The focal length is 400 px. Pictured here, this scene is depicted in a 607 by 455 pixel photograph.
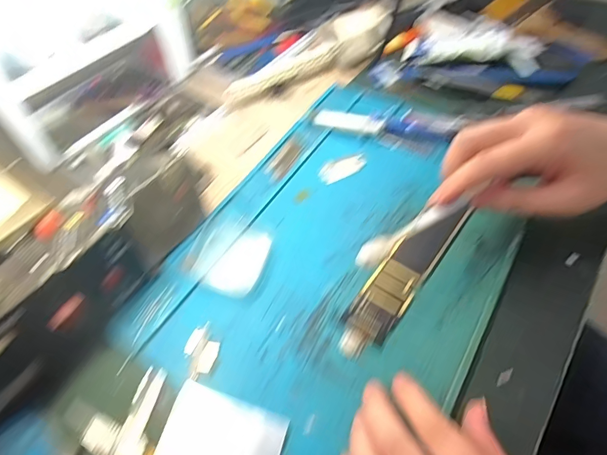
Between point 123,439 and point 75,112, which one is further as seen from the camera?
point 75,112

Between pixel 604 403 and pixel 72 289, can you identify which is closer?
pixel 72 289

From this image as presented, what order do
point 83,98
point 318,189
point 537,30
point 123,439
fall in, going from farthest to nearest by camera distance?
point 537,30 → point 83,98 → point 318,189 → point 123,439

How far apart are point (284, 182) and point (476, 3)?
46.4 centimetres

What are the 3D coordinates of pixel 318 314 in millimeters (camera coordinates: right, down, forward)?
(11, 68, 316)

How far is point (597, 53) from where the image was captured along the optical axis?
52.0cm

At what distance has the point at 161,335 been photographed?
307 millimetres

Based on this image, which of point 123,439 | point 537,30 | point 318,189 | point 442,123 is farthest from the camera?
point 537,30

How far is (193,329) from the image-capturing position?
30.7cm

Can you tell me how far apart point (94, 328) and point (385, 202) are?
277 millimetres

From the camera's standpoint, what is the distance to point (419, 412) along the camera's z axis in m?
0.25

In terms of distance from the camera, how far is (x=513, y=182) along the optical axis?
30.4cm

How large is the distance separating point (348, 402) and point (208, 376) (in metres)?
0.10

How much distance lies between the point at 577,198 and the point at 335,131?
0.22 meters

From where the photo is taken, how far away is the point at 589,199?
0.983 ft

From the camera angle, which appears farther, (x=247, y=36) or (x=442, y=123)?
(x=247, y=36)

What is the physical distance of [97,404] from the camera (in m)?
0.28

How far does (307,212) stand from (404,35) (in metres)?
0.32

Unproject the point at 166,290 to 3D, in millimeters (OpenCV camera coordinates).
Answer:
(-115, 53, 324)

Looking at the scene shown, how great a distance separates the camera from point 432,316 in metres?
0.31

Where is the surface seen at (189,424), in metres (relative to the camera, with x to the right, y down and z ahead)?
(-0.079, 0.135, 0.268)

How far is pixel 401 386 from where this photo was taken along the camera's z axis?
26.7 cm

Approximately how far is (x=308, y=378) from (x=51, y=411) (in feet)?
0.59
